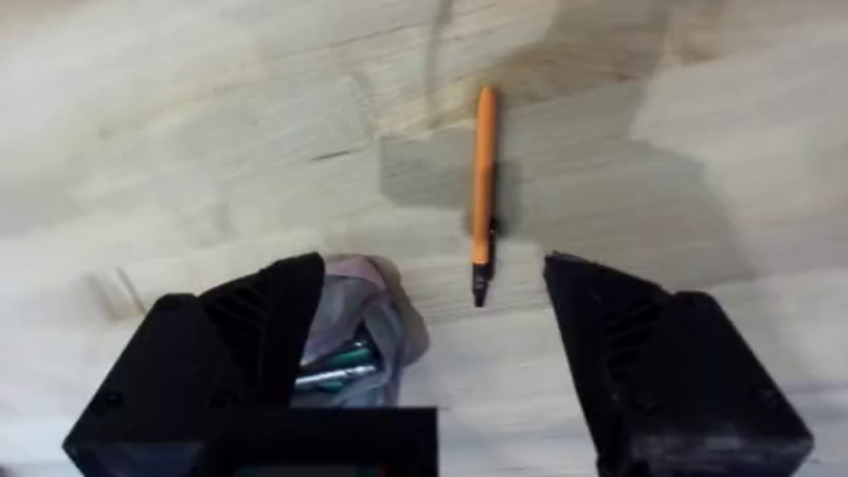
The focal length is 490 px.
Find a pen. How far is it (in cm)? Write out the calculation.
Location: (484, 157)
Endpoints: (482, 305), (485, 86)
Span in pixels = sqrt((485 - 482)^2 + (305 - 86)^2) = 219 px
Actual span: about 14.4 cm
Depth = focal length * actual span / span in pixels = 490 * 14.4 / 219 = 32.2 cm
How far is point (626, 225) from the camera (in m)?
0.302
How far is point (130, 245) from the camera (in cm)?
38.6
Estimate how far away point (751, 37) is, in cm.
25.4
